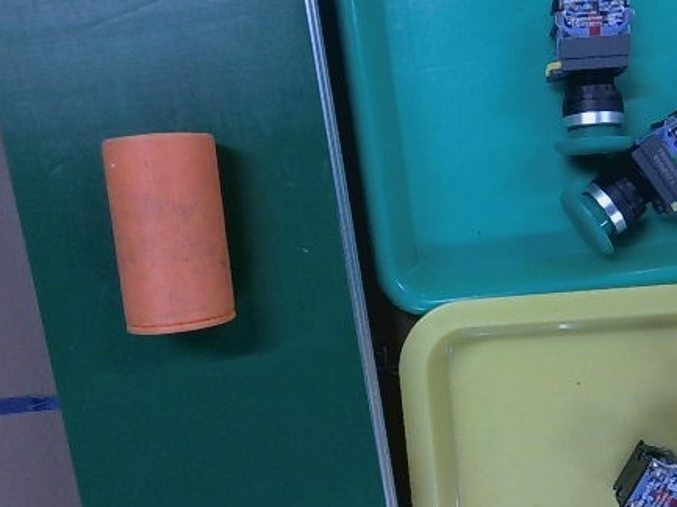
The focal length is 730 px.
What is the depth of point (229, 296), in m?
0.317
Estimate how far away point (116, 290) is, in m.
0.340
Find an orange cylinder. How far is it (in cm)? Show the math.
Location: (161, 176)
Endpoints: (157, 134), (181, 331)
Apparent size = √((181 - 157)² + (331 - 134)²) = 198 px
Real size ≈ 8.1 cm
Distance from the camera = focal length × real size / apparent size = 730 × 8.1 / 198 = 29.9 cm
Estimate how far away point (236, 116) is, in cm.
32.4
